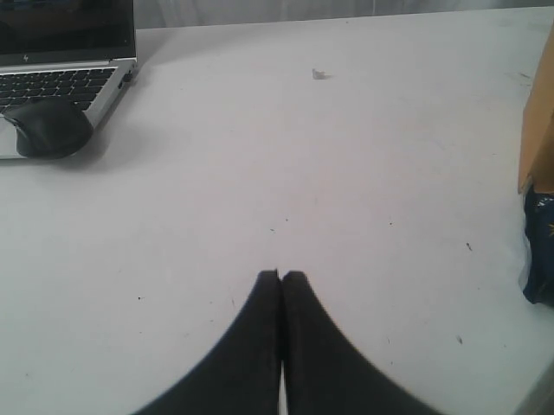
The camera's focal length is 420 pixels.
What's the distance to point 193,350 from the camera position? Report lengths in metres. Looks like 0.249 metres.
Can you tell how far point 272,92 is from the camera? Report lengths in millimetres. The depth is 483 millimetres.
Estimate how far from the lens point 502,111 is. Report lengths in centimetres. It's about 42.4 centimetres away.
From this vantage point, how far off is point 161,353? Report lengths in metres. Somewhere near 0.249 metres.
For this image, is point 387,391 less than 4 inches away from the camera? Yes
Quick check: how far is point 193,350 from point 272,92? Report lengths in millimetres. I'd say 313 millimetres.
